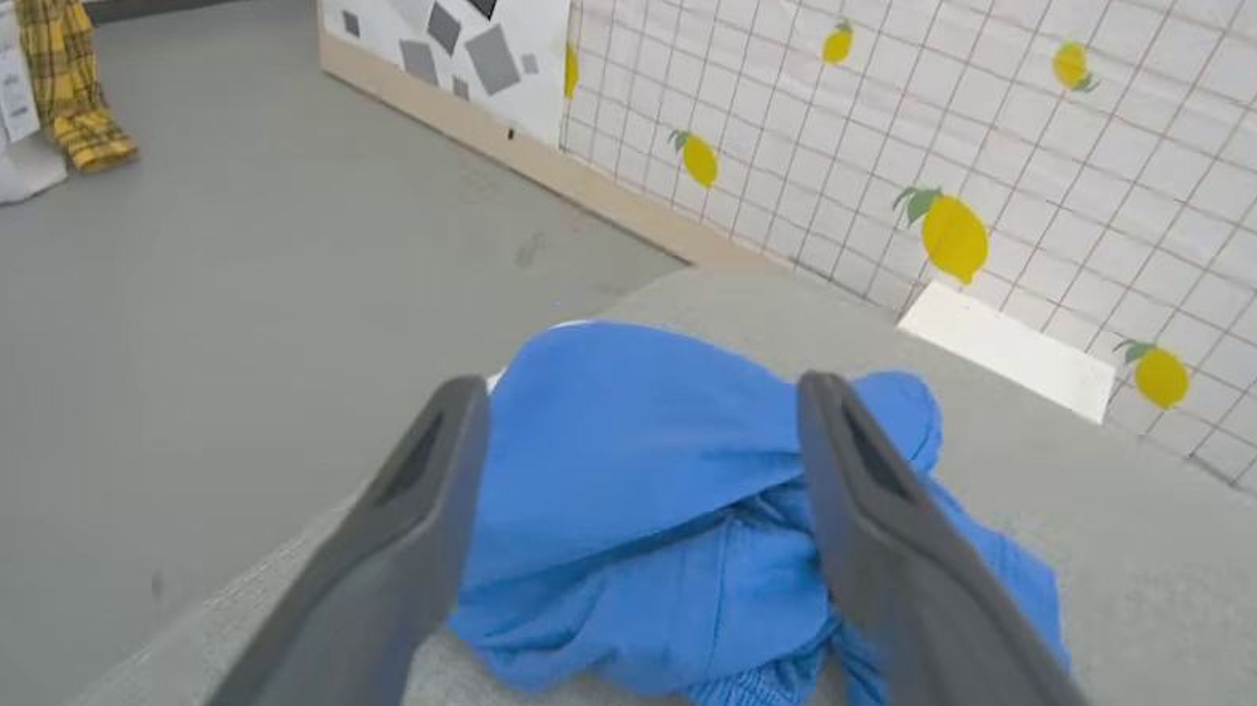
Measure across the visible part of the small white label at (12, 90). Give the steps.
Actual size ≈ 10.5 cm
Edges: (2, 52), (25, 137)
Apparent size = √((25 − 2)² + (137 − 52)²) = 88 px
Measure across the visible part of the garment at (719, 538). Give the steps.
Actual size ≈ 11.3 cm
Edges: (673, 693), (770, 372)
Apparent size = √((770 − 673)² + (693 − 372)²) = 335 px
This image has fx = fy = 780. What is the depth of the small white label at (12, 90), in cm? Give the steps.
Distance = focal length × actual size ÷ apparent size = 780 × 10.5 ÷ 88 = 93.1 cm
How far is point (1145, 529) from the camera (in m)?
0.34
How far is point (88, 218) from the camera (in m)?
1.05
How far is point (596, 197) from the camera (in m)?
1.19
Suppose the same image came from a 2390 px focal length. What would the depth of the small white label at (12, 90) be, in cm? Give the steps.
Distance = focal length × actual size ÷ apparent size = 2390 × 10.5 ÷ 88 = 285.2 cm
